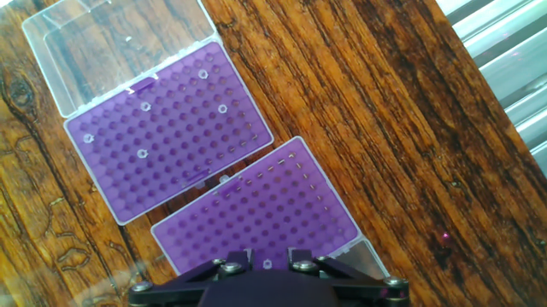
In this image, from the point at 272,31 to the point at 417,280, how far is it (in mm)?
229

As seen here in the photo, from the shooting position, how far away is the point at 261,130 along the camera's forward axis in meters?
0.265

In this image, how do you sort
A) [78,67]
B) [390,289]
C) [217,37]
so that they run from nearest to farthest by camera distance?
[390,289]
[217,37]
[78,67]

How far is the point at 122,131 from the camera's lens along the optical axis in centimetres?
26.4

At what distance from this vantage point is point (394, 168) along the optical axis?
12.12 inches

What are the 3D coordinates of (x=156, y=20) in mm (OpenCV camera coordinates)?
(-94, -103, 307)

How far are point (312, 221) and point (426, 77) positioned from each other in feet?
0.487

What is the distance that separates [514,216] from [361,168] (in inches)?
4.97

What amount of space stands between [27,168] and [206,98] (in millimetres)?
166

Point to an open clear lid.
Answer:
(111, 51)

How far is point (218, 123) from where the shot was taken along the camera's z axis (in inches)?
10.39

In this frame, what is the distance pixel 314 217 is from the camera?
0.865 ft

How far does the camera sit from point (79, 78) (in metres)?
0.300

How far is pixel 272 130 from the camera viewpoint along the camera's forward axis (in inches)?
12.15

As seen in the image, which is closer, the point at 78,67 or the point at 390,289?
the point at 390,289

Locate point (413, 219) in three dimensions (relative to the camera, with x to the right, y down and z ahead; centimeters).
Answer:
(10.9, 5.5, 30.8)

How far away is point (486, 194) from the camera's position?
12.12 inches

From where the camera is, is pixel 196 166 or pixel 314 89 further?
pixel 314 89
